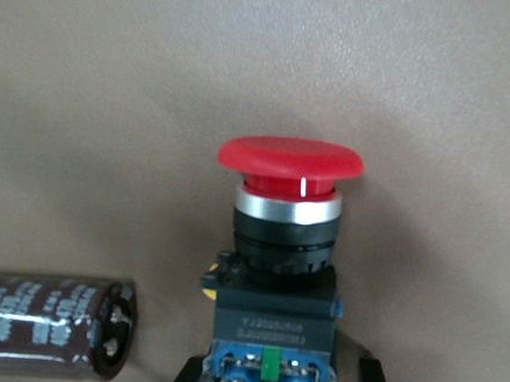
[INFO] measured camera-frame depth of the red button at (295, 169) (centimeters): 11.3
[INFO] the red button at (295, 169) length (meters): 0.037
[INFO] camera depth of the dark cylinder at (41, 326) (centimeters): 12.8
